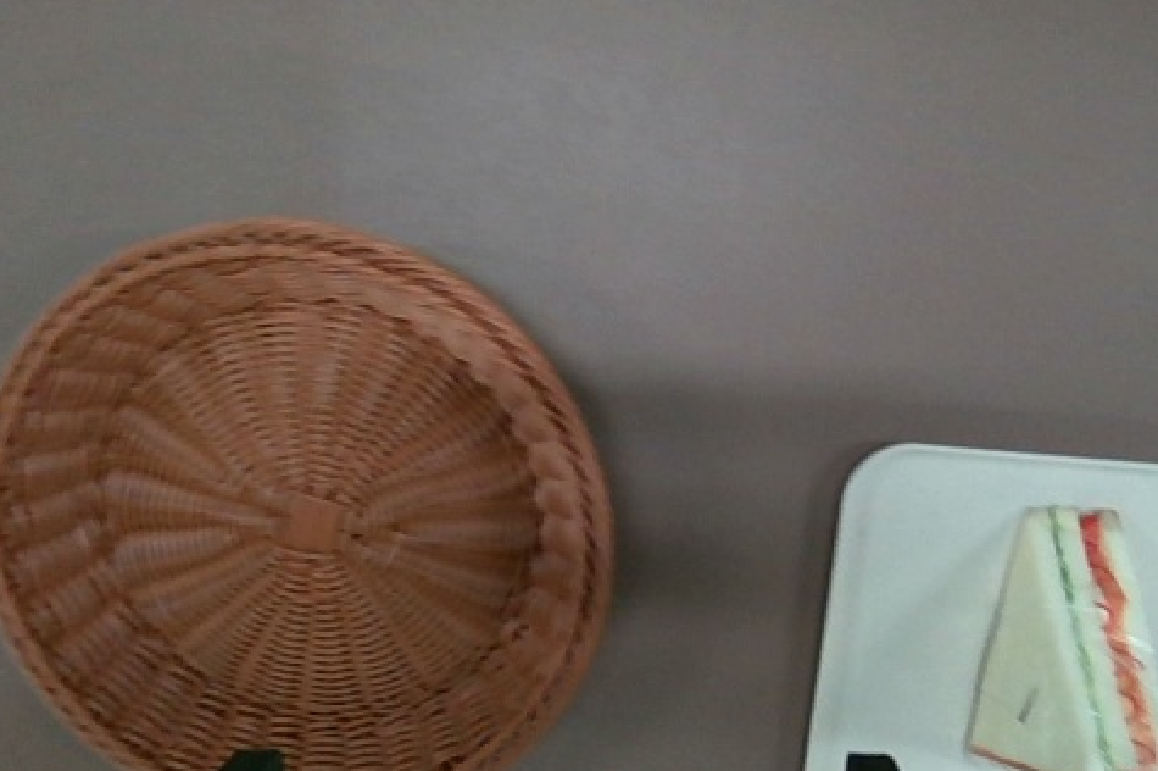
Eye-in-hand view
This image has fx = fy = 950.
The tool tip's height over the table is 32.7 centimetres.
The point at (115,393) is 2.0 centimetres above the table.
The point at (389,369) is 1.5 centimetres above the table.
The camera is 47.6 centimetres above the table.
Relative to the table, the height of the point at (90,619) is 2.8 centimetres.
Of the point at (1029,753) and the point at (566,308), the point at (566,308) is lower.
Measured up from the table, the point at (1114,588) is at 3.9 centimetres.
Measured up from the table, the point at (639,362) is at 0.0 centimetres.
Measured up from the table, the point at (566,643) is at 5.7 centimetres.
